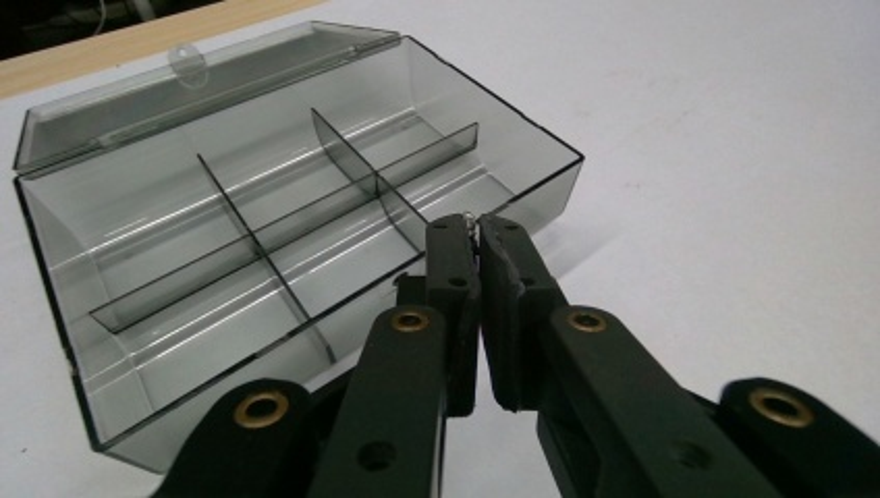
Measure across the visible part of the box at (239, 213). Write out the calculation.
True size ≈ 18.1 cm
Endpoints: (55, 313), (478, 84)
Size in pixels = √((478 - 55)² + (313 - 84)²) = 481 px
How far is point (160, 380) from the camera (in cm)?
16.3
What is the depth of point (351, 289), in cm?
18.8
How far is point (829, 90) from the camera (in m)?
0.293
